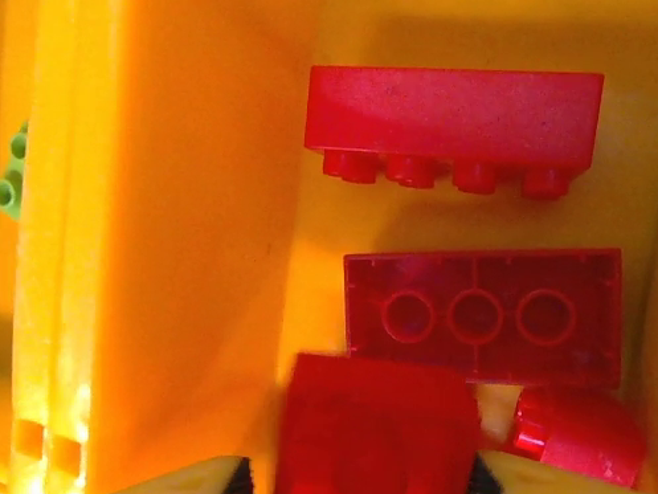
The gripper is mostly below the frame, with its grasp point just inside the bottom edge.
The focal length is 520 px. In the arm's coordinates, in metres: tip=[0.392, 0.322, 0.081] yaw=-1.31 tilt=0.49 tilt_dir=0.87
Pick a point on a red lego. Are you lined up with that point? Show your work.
Red lego: pixel (419, 125)
Spot straight below the gripper: (416, 396)
Offset right in the picture ≈ 0.007 m
Offset up in the picture ≈ 0.069 m
Picture right, in the arm's axes = (cos(yaw), sin(yaw)) = (cos(-1.31), sin(-1.31)) = (0.258, -0.966)
Picture up, in the arm's axes = (-sin(yaw), cos(yaw)) = (0.966, 0.258)
Move = offset right · picture right + offset up · picture up = 0.007 · (0.258, -0.966) + 0.069 · (0.966, 0.258) = (0.068, 0.011) m
New position = tip + move = (0.392, 0.322) + (0.068, 0.011) = (0.460, 0.333) m
Distance to move = √(0.068² + 0.011²) = 0.069 m
Lined up (within 0.02 m)? 0.069 ≥ 0.02, so no
